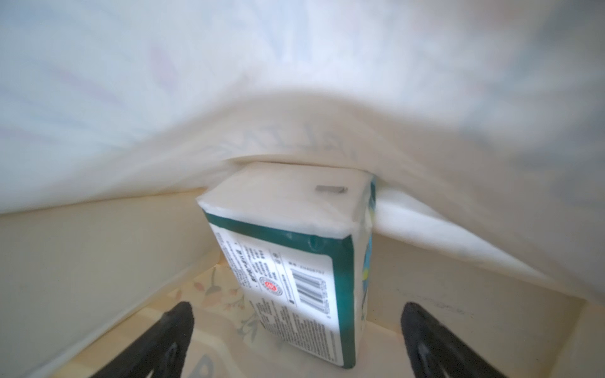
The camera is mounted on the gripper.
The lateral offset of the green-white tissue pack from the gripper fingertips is 4 mm to the left.
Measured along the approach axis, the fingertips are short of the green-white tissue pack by 17 mm.
